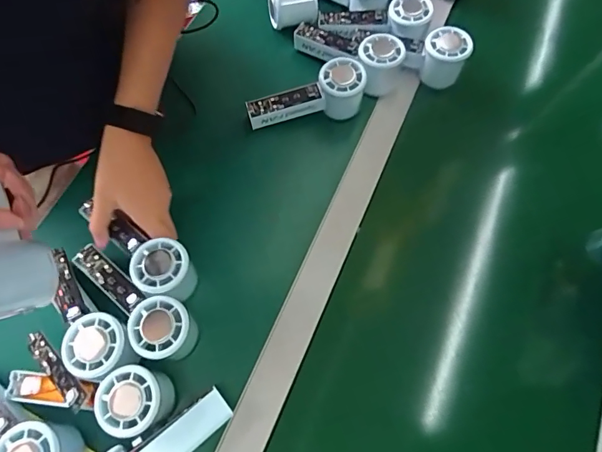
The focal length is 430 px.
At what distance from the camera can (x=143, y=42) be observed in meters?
0.407

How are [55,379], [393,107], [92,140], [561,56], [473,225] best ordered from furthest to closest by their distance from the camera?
[561,56] > [473,225] > [393,107] > [92,140] > [55,379]

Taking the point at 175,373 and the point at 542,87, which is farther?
the point at 542,87

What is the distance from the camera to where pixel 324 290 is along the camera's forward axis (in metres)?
0.488

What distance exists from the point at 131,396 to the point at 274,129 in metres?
0.345

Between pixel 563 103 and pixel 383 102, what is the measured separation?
718mm

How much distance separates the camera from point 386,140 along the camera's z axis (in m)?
0.566

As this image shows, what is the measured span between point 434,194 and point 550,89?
973 mm

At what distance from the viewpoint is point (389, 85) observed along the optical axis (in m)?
0.577

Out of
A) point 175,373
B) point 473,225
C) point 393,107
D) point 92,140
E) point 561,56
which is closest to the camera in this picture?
point 175,373

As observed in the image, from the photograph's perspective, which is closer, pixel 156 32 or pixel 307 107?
pixel 156 32

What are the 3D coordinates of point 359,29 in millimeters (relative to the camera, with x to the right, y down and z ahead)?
(79, -270, 584)

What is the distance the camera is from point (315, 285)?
0.488 metres

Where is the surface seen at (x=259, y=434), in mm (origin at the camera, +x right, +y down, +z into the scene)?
(-41, 203, 425)

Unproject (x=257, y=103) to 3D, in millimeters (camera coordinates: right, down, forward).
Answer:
(-55, -153, 529)

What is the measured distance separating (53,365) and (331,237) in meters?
0.315

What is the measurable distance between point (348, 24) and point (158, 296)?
43.7 centimetres

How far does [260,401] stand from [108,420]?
14.1 centimetres

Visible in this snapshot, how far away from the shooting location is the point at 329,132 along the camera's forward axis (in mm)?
565

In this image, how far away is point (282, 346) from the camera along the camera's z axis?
0.457 m

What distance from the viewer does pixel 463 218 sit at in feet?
3.625

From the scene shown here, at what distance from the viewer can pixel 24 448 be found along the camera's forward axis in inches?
13.83

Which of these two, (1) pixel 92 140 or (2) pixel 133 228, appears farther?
(1) pixel 92 140
